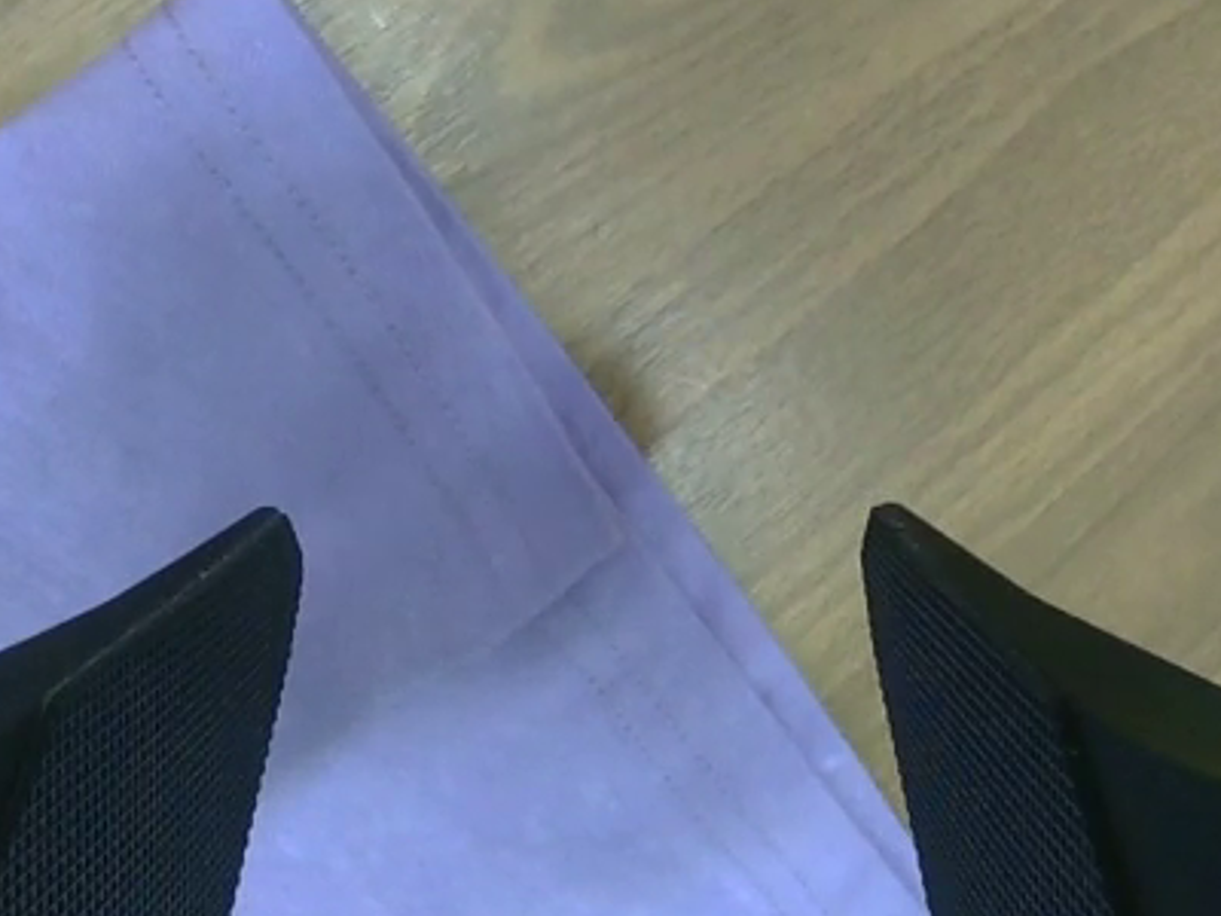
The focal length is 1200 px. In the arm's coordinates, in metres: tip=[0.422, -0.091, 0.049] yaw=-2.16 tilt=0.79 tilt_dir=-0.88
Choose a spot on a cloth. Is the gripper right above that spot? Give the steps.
Cloth: at (575, 853)
Going straight down, the gripper lands at: (520, 485)
Error right in the image ~ 0.008 m
Error up in the image ~ -0.062 m
Image right, in the arm's axes = (cos(yaw), sin(yaw)) = (cos(-2.16), sin(-2.16)) = (-0.556, -0.831)
Image up, in the arm's axes = (-sin(yaw), cos(yaw)) = (0.831, -0.556)
Move = error right * image right + error up * image up = 0.008 * (-0.556, -0.831) + (-0.062) * (0.831, -0.556) = (-0.056, 0.028) m
New position = tip + move = (0.422, -0.091) + (-0.056, 0.028) = (0.366, -0.063) m
Length of the move = sqrt((-0.056)**2 + 0.028**2) = 0.063 m
Lined up (within 0.02 m)? 0.063 >= 0.02, so no
